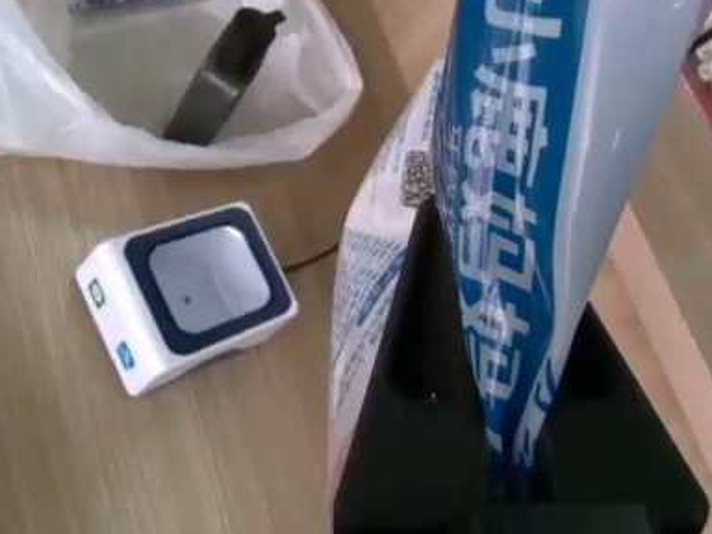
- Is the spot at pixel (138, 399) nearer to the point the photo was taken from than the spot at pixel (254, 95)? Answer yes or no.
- yes
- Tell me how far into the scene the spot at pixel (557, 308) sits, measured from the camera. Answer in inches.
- 2.6 inches
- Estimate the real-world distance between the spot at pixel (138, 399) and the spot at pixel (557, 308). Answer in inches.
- 16.3 inches
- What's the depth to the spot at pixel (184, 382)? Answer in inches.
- 17.9 inches
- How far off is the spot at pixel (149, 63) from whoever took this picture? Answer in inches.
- 21.3 inches
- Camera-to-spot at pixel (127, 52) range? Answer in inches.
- 21.0 inches
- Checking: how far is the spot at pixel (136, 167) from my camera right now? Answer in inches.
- 19.6 inches
